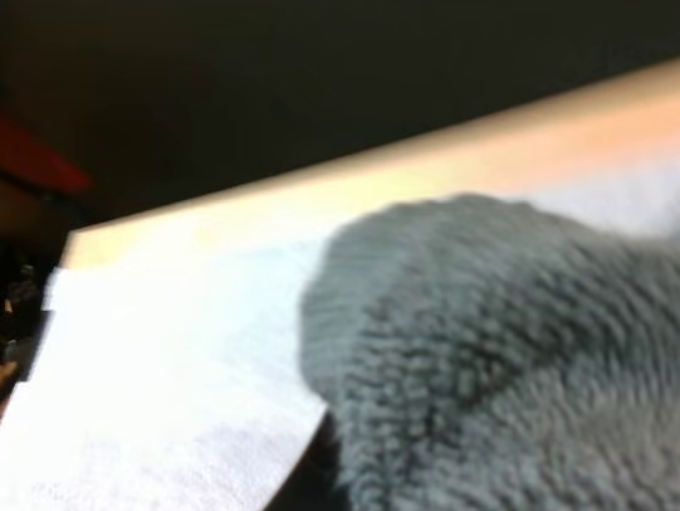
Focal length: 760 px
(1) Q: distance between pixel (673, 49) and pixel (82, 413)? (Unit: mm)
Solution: about 539mm
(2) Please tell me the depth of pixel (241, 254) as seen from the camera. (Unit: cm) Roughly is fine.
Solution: about 56cm
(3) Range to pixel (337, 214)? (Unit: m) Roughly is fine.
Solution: about 0.50m
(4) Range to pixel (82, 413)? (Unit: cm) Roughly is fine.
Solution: about 62cm
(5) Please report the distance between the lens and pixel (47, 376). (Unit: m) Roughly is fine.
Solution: about 0.68m
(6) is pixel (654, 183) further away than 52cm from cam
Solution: no
